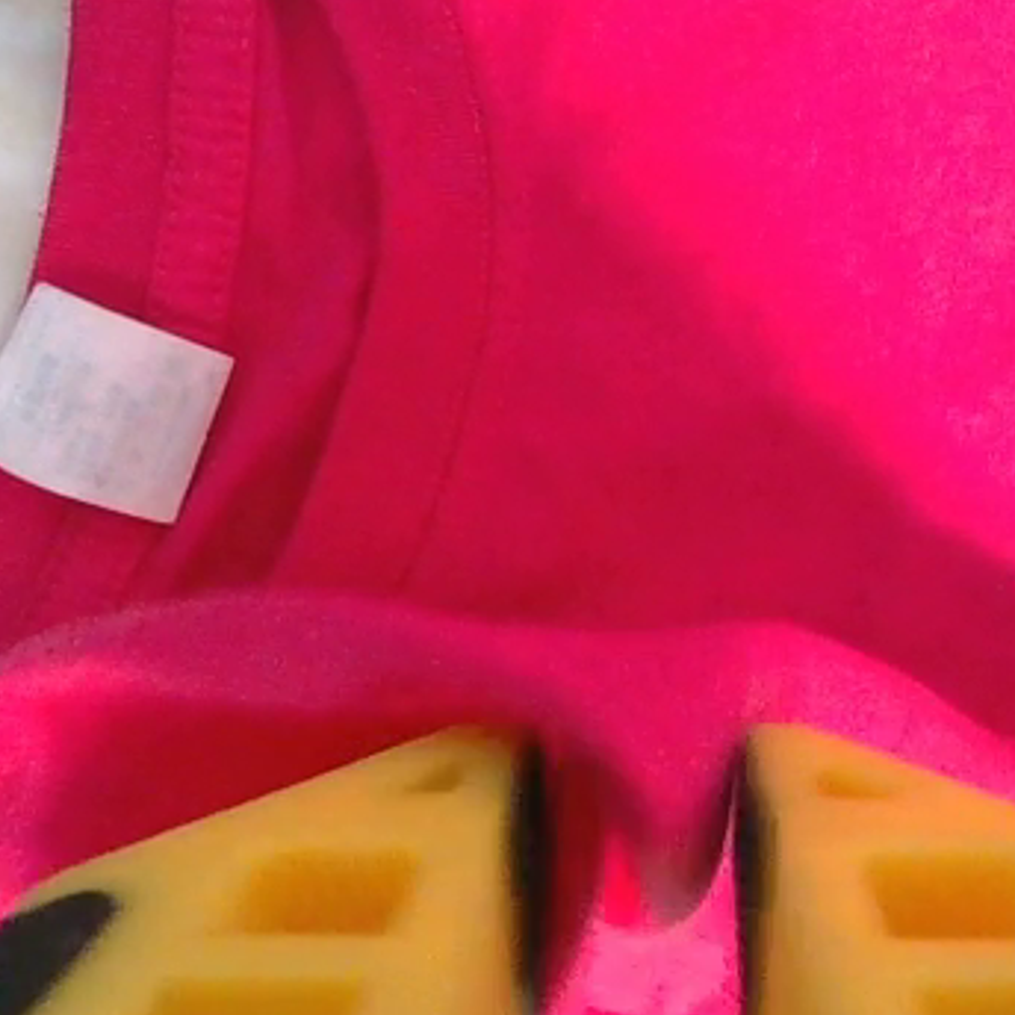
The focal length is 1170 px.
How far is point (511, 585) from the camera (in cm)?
18.7
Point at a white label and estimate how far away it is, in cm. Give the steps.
Pixel: (104, 402)
Endpoints: (65, 494), (133, 321)
Size in the image = √((133 − 65)² + (494 − 321)²) = 186 px
True size ≈ 2.5 cm
Distance = focal length × true size / size in the image = 1170 × 2.5 / 186 = 15.7 cm
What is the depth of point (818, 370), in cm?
20.4
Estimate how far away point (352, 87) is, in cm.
17.4
